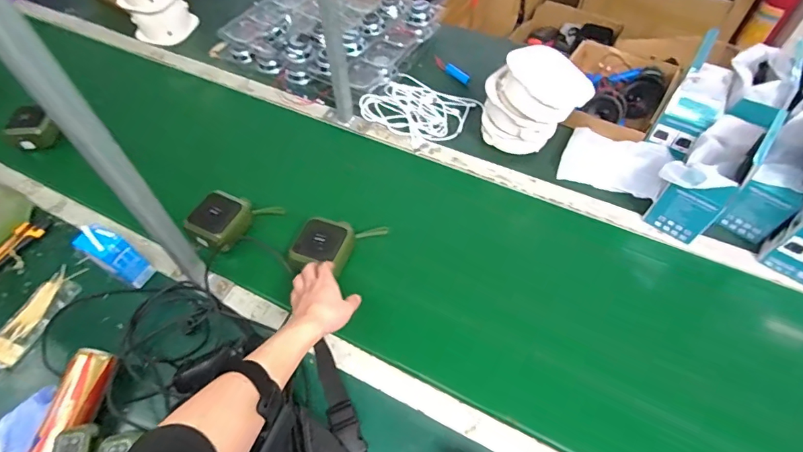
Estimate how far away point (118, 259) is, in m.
0.68
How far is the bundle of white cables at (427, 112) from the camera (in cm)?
95.1
